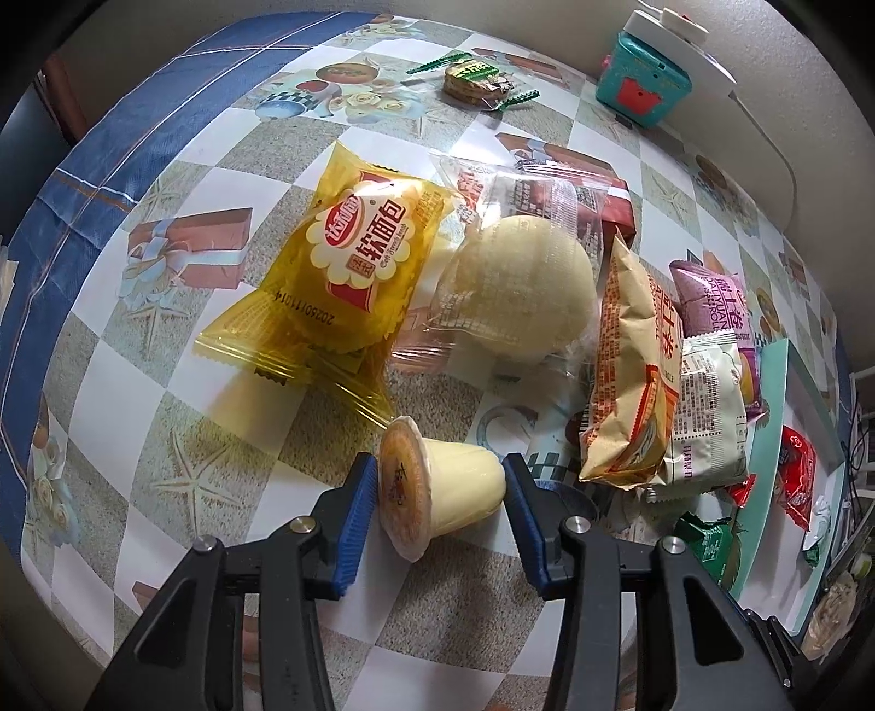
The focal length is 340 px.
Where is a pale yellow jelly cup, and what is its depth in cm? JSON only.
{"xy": [460, 487], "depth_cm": 9.4}
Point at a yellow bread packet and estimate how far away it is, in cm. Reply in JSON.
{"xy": [350, 274], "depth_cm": 9.9}
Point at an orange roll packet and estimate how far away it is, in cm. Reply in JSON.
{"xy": [635, 356], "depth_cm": 10.7}
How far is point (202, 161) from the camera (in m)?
0.145
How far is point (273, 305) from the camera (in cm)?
10.2
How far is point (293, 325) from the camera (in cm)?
10.5
